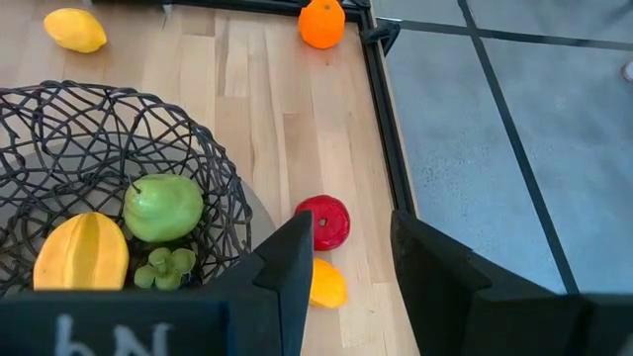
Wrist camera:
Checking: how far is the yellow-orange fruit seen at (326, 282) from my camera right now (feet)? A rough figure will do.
The yellow-orange fruit seen at (326, 282) lies at roughly 1 ft from the camera.

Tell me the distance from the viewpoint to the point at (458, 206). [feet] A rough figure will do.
Relative to the camera, the point at (458, 206) sits at a depth of 5 ft.

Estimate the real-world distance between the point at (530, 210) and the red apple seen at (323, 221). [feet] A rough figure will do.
Going straight from the point at (530, 210) to the red apple seen at (323, 221) covers 5 ft.

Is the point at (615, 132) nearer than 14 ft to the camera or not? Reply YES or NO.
YES.

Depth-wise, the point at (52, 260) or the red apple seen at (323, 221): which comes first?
Between the point at (52, 260) and the red apple seen at (323, 221), the one closer to the camera is the point at (52, 260).

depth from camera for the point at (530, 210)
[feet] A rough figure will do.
The camera's distance to the point at (530, 210) comes out to 5 ft.

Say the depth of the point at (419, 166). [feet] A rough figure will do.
Looking through the camera, the point at (419, 166) is about 5 ft away.

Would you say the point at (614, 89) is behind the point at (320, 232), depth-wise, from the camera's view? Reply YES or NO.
YES.

